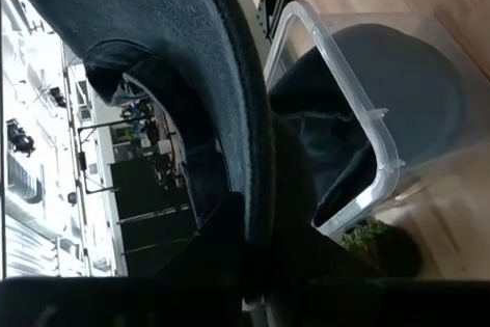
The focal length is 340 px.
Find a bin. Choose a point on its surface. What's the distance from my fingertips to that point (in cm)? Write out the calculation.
Where the fingertips would meet: at (254, 210), depth ≈ 11.0 cm
Bin: at (432, 112), depth ≈ 25.9 cm
Ahead = object depth - fingertip depth = 25.9 - 11.0 = 14.9 cm
Right of the fingertips ≈ 15.2 cm
Down from the fingertips ≈ -4.9 cm
Distance = √(ahead² + right² + down²) = √(14.9² + 15.2² + (-4.9)²) = 21.8 cm
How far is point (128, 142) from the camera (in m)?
4.235
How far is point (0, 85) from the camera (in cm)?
336.4
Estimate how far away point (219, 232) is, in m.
0.076
